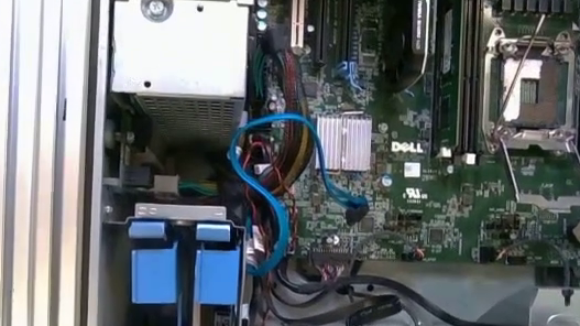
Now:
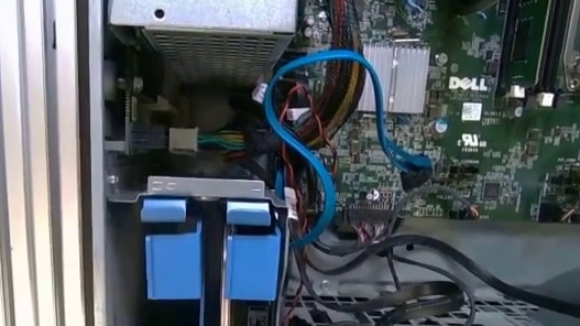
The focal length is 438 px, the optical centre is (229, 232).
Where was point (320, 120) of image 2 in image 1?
[280, 172]
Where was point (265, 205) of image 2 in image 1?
[227, 226]
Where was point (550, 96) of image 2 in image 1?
[473, 156]
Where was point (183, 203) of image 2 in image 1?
[162, 224]
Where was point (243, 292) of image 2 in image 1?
[210, 297]
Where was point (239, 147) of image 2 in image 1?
[213, 193]
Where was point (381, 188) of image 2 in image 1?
[340, 234]
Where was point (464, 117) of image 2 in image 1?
[406, 174]
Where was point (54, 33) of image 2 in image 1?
[64, 107]
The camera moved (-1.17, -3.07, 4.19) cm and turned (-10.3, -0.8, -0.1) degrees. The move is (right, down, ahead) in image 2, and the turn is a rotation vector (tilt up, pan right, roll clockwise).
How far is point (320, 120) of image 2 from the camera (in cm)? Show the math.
Same point in image 1: (280, 172)
Lens distortion: small
With the camera's turn undone = (280, 172) rotated by (10.3, 0.8, 0.1) degrees = (289, 89)
Parallax in x = 289 - 320 = -31 px
Pixels from centre = 289 - 229 = 60 px
Depth = (focal length * move right - pixels from centre * move ahead) / parallax = (438 * (-1.17) - 60 * 4.19) / (-31) = (-512.46 - 251.4) / (-31) = -763.86 / (-31) = 24.6 cm
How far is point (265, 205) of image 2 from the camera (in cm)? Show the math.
Same point in image 1: (227, 226)
Lens distortion: small
With the camera's turn undone = (227, 226) rotated by (10.3, 0.8, 0.1) degrees = (233, 146)
Parallax in y = 146 - 205 = -59 px
Pixels from centre = 146 - 232 = -86 px
Depth = (focal length * move down - pixels from centre * move ahead) / parallax = (438 * (-3.07) - (-86) * 4.19) / (-59) = (-1344.66 - (-360.34)) / (-59) = -984.32 / (-59) = 16.7 cm
